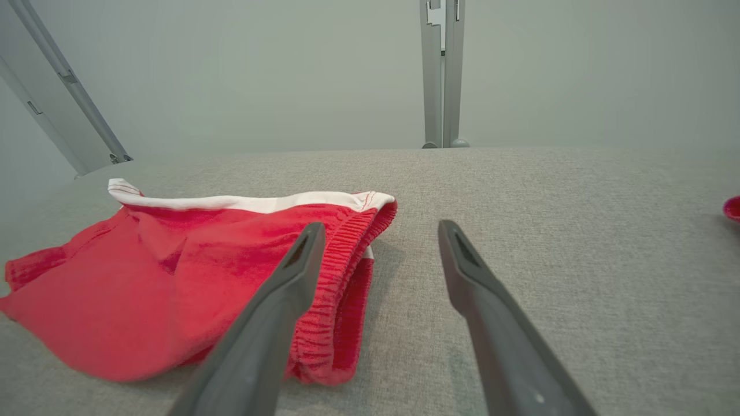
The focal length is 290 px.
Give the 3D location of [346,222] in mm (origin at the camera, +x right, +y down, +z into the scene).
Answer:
(-12, 9, 154)

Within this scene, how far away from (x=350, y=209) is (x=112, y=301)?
0.568 ft

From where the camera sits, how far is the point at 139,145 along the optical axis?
885 mm

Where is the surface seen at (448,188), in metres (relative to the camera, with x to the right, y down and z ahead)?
(0.075, -0.016, 0.269)

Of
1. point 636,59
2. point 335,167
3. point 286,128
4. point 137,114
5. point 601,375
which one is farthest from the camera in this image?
point 137,114

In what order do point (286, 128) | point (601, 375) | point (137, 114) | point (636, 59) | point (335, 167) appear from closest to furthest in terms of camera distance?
point (601, 375)
point (335, 167)
point (636, 59)
point (286, 128)
point (137, 114)

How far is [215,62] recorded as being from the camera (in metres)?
0.658

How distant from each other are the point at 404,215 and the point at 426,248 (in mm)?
42

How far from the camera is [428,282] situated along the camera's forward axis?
0.185 m

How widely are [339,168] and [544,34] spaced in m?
0.448

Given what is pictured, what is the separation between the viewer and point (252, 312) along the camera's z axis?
69 mm

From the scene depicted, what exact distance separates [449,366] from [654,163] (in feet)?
0.965

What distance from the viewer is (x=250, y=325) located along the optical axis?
0.066 metres

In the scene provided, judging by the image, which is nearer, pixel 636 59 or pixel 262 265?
pixel 262 265

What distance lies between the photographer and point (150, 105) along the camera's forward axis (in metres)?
0.778

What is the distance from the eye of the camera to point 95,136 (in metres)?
0.878

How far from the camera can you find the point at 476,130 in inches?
24.35

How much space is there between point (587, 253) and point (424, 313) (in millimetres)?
118

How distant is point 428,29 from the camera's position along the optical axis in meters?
0.524

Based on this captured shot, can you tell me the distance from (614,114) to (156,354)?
0.737m

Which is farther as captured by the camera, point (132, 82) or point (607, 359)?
point (132, 82)

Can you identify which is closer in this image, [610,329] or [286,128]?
[610,329]

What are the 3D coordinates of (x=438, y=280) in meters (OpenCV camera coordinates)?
(0.045, 0.048, 0.185)
